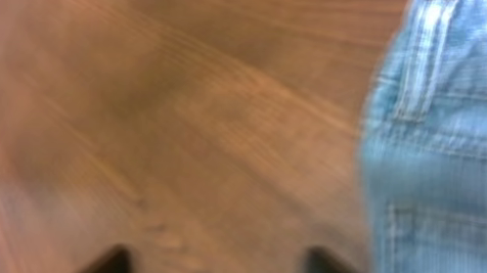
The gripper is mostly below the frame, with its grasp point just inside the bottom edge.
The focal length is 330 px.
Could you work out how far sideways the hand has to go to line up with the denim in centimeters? 14.1cm right
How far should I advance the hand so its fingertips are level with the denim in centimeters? 10.6cm
